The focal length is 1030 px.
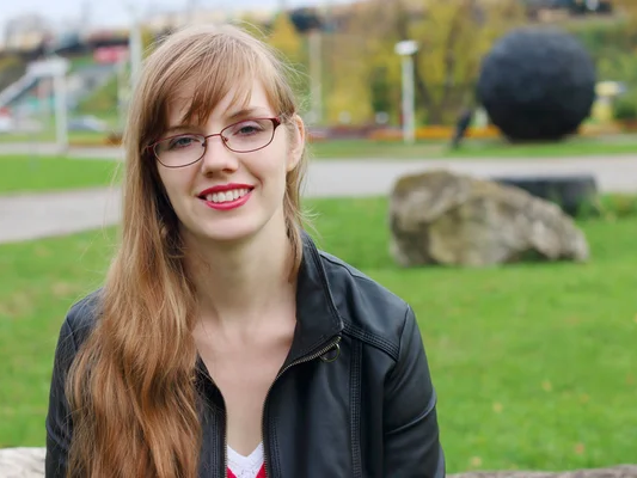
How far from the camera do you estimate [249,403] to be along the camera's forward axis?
2086 mm

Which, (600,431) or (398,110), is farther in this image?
(398,110)

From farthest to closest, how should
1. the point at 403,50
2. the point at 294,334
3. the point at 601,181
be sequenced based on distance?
1. the point at 403,50
2. the point at 601,181
3. the point at 294,334

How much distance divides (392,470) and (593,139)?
24.4m

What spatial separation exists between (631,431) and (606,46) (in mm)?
51084

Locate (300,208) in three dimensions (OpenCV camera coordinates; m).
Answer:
(-0.04, -0.07, 2.29)

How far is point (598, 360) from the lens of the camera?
5067 mm

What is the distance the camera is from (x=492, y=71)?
21.8 metres

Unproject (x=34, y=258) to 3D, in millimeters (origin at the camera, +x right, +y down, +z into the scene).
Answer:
(-2317, 161, 8374)

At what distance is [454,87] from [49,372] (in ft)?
96.8

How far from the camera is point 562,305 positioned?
20.4 feet

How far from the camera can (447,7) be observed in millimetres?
31971

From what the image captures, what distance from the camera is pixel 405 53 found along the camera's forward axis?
2886 centimetres

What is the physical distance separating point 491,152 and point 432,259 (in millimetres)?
13044

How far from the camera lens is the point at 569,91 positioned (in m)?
21.5

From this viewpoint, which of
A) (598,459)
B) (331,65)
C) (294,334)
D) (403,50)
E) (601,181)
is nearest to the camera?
(294,334)

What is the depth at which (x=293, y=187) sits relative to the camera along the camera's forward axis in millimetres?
2256

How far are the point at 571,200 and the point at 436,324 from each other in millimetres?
4814

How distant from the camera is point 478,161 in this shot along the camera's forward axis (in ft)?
61.3

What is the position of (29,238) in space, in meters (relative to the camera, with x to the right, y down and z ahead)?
(-2.79, -0.01, 9.92)

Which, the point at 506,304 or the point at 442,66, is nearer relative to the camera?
the point at 506,304

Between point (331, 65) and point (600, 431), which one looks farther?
point (331, 65)

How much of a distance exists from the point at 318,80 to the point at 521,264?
35058 mm
